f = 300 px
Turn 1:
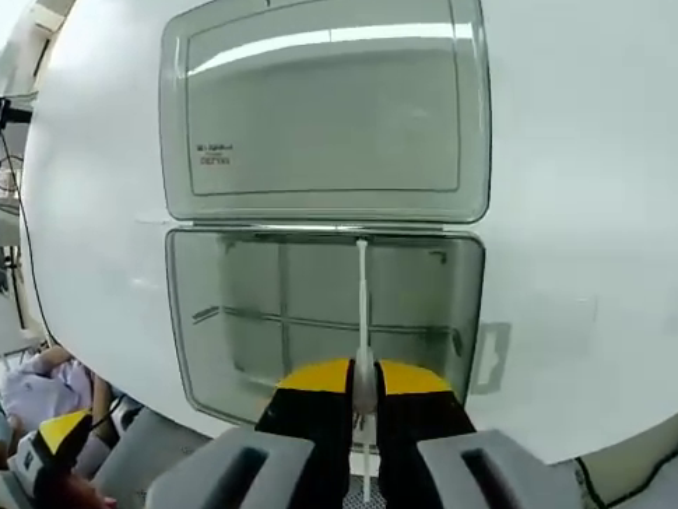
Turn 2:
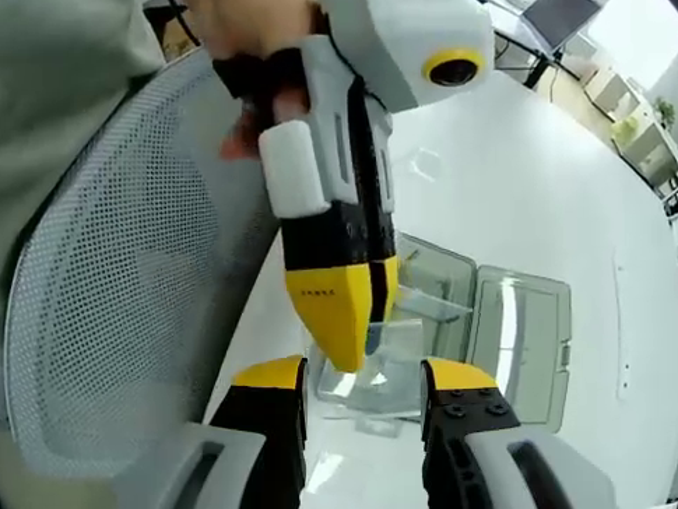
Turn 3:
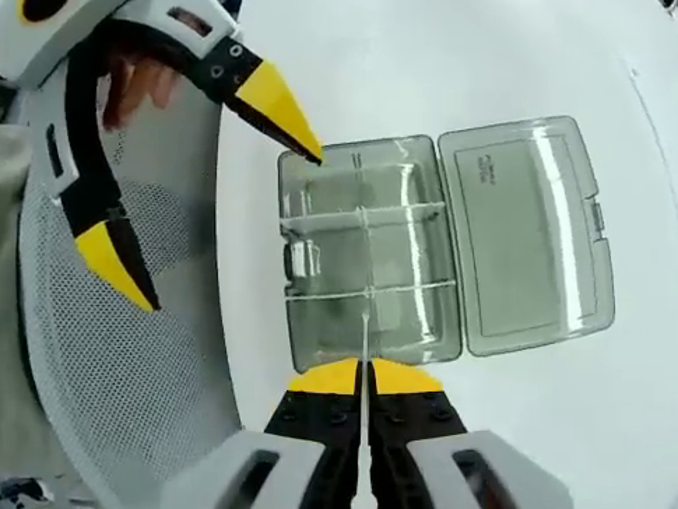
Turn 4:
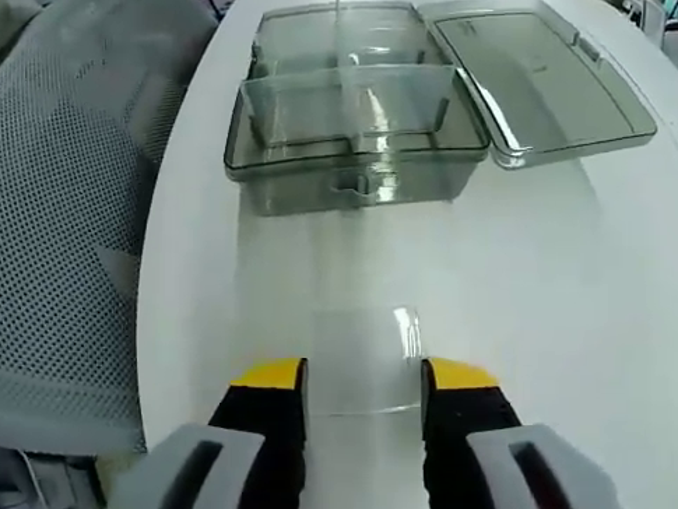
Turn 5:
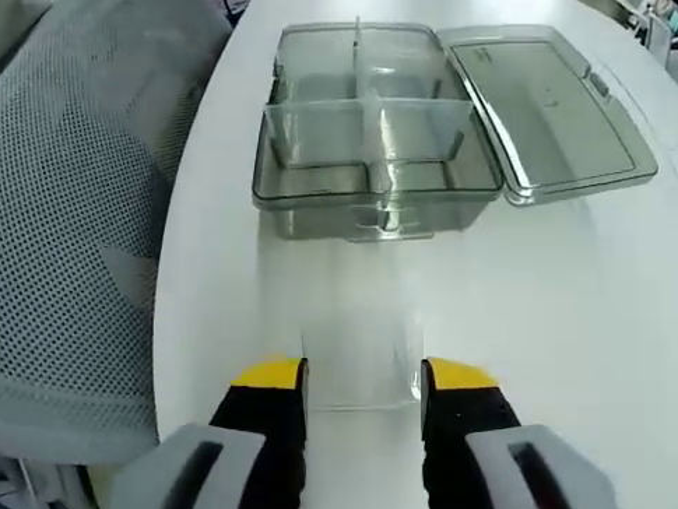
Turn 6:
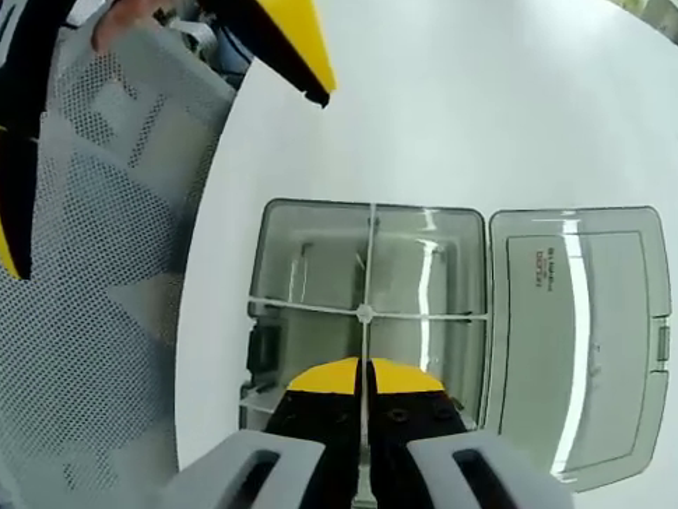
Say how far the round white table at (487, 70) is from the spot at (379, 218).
About 20.8cm.
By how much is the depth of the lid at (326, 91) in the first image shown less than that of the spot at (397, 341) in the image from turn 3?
10.9cm.
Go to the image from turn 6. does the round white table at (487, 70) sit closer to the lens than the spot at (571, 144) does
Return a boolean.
False
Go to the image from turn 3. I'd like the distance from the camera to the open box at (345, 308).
About 23.6cm.
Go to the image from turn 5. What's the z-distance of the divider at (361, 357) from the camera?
About 14.1cm.
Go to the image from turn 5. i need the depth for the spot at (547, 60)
About 14.7cm.
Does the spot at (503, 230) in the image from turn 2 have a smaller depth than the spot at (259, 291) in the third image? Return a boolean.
False
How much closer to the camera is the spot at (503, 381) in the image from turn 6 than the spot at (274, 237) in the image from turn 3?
13.0cm.
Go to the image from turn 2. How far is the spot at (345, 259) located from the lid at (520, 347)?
About 24.0cm.
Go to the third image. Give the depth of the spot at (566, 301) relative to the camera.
About 16.1cm.
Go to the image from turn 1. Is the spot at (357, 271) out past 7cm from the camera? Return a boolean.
True
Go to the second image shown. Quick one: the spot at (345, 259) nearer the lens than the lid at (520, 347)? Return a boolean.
True
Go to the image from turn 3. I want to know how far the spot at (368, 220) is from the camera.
About 22.2cm.
